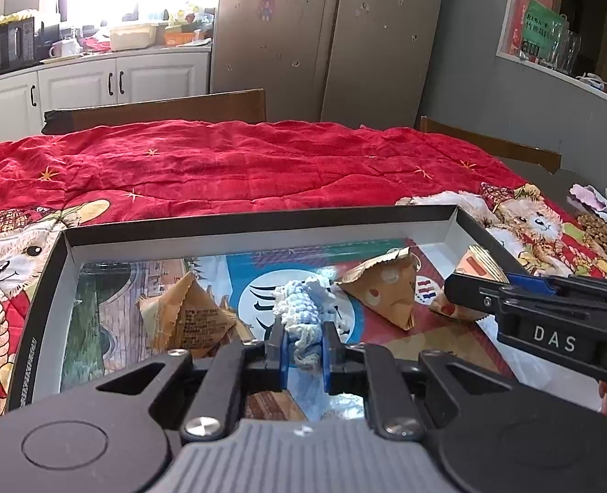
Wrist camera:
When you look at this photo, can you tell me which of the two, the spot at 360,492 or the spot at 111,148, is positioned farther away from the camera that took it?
The spot at 111,148.
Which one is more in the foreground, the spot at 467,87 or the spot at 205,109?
The spot at 205,109.
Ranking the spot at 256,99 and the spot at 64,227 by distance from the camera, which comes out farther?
The spot at 256,99.
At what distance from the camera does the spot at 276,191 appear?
33.1 centimeters.
